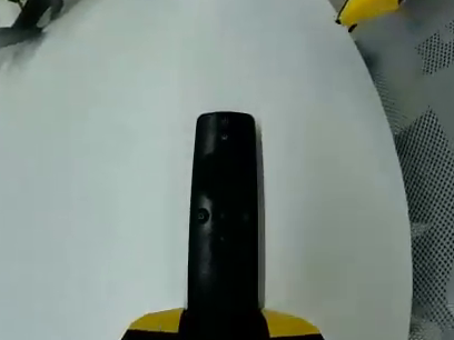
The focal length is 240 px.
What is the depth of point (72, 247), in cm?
13.8
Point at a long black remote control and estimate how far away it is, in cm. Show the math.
Position in the image: (223, 251)
Endpoints: (189, 240), (257, 240)
Apparent span = 257 - 189 = 68 px
Physical span ≈ 3.5 cm
Distance = focal length × physical span / apparent span = 240 × 3.5 / 68 = 12.4 cm
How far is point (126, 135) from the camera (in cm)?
16.0
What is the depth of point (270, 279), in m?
0.129
